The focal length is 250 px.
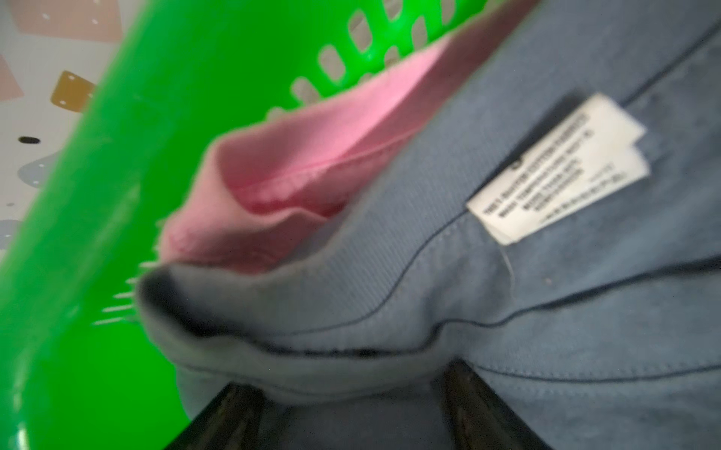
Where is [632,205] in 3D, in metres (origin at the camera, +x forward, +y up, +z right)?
(0.062, 0.006, 0.068)

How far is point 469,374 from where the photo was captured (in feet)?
0.27

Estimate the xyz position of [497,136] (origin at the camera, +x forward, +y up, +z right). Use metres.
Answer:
(0.062, 0.022, 0.035)

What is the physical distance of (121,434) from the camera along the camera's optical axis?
9.5 centimetres

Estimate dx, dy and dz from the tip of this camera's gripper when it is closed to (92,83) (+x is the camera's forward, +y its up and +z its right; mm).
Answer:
(38, 124, -140)

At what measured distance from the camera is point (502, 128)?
62mm

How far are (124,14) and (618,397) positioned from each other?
249 mm

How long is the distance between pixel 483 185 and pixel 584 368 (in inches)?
2.66

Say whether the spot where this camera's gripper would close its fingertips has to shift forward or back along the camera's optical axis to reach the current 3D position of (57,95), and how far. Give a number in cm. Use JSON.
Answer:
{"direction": "forward", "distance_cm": 3.3}

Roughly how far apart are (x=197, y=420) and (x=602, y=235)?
0.385 feet

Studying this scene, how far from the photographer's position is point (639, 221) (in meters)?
0.06

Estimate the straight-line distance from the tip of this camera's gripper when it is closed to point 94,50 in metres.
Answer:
0.19

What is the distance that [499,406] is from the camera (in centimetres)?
6.9

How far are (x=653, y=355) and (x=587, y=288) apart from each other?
1.10 inches

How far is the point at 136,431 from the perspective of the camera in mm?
99

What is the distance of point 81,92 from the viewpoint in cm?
13.3

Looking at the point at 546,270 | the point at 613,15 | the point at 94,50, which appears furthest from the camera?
the point at 94,50

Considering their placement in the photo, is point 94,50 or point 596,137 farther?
point 94,50

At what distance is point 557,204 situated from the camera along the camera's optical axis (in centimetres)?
6.3

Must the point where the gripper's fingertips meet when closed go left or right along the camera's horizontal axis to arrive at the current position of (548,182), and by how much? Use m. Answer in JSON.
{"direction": "right", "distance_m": 0.046}

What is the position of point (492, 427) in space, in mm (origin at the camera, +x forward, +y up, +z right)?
(63, -46, 34)

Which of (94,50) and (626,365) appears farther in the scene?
(94,50)

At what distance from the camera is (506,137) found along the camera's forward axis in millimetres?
62

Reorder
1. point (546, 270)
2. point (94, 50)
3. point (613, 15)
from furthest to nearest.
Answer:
point (94, 50) → point (546, 270) → point (613, 15)

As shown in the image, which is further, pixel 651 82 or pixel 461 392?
pixel 461 392
